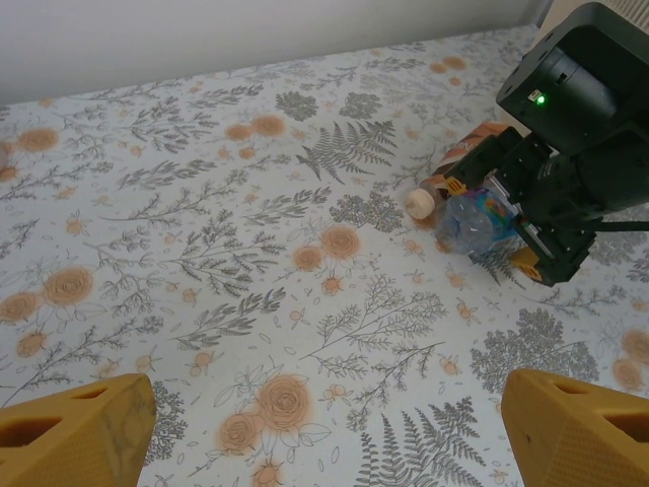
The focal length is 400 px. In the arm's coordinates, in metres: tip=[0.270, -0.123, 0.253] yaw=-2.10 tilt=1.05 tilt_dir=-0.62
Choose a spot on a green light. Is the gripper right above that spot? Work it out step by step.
Green light: at (541, 99)
Where the gripper would land: (284, 479)
Gap right in the image ≈ 0.139 m
Gap up in the image ≈ 0.183 m
Image right, in the arm's axes = (cos(yaw), sin(yaw)) = (cos(-2.10), sin(-2.10)) = (-0.505, -0.863)
Image up, in the arm's axes = (-sin(yaw), cos(yaw)) = (0.863, -0.505)
Move = gap right × image right + gap up × image up = 0.139 × (-0.505, -0.863) + 0.183 × (0.863, -0.505) = (0.088, -0.212) m
New position = tip + move = (0.270, -0.123) + (0.088, -0.212) = (0.358, -0.335) m
Length of the move = √(0.088² + (-0.212)²) = 0.230 m
Lined up (within 0.02 m)? 0.230 ≥ 0.02, so no
